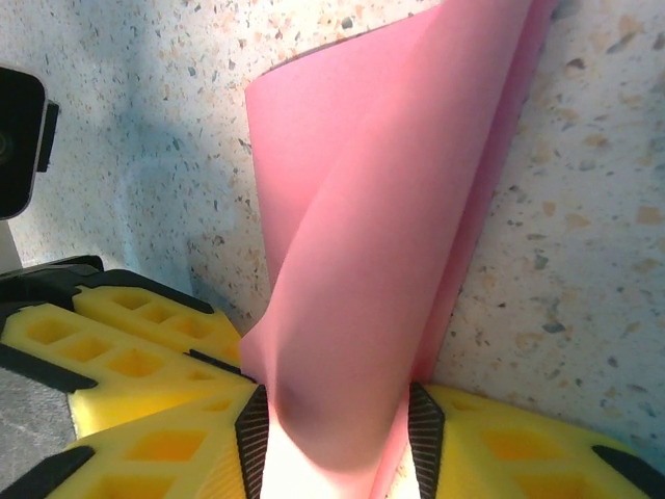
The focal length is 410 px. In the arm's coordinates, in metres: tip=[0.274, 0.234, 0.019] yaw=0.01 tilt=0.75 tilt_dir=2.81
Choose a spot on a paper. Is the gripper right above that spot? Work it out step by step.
Paper: at (374, 208)
Where the gripper would land: (342, 403)
Offset right in the picture ≈ 0.006 m
Offset up in the picture ≈ 0.045 m
Picture right, in the arm's axes = (cos(yaw), sin(yaw)) = (cos(0.01), sin(0.01)) = (1.000, 0.010)
Picture up, in the arm's axes = (-sin(yaw), cos(yaw)) = (-0.010, 1.000)
Move = offset right * picture right + offset up * picture up = 0.006 * (1.000, 0.010) + 0.045 * (-0.010, 1.000) = (0.006, 0.045) m
Target = tip + move = (0.274, 0.234) + (0.006, 0.045) = (0.280, 0.279) m
Length of the move = sqrt(0.006^2 + 0.045^2) = 0.045 m
Lined up (within 0.02 m)? 0.045 >= 0.02, so no
